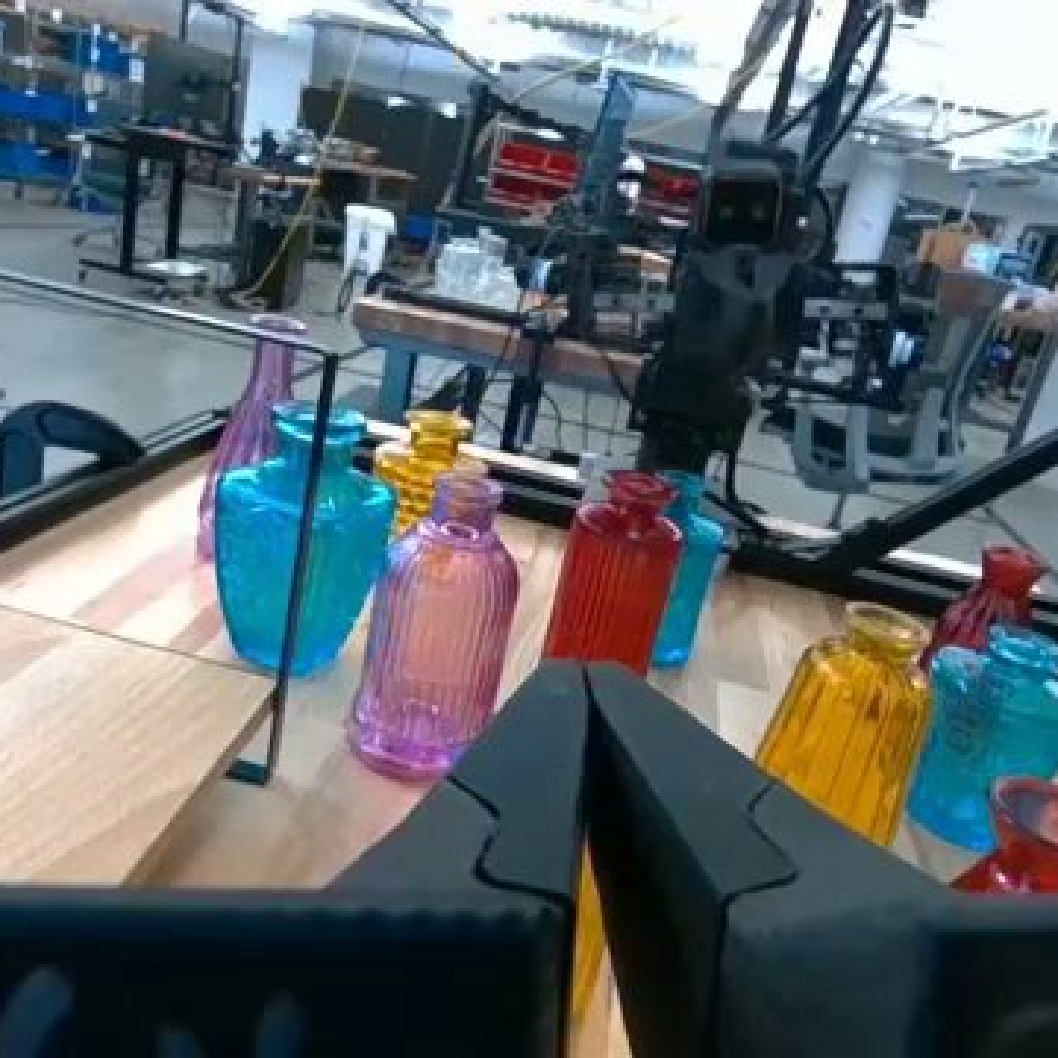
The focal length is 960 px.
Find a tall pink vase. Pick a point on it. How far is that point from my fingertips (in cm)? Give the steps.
Where the fingertips would meet: pixel (593, 703), depth ≈ 11.0 cm
Tall pink vase: pixel (451, 574), depth ≈ 39.2 cm
Ahead = object depth - fingertip depth = 39.2 - 11.0 = 28.2 cm
Right of the fingertips ≈ -3.2 cm
Down from the fingertips ≈ -0.3 cm
Total distance = sqrt(ahead^2 + right^2 + down^2) = sqrt(28.2^2 + (-3.2)^2 + (-0.3)^2) = 28.4 cm
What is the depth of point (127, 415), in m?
3.538
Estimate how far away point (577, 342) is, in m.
1.807
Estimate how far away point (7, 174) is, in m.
4.540
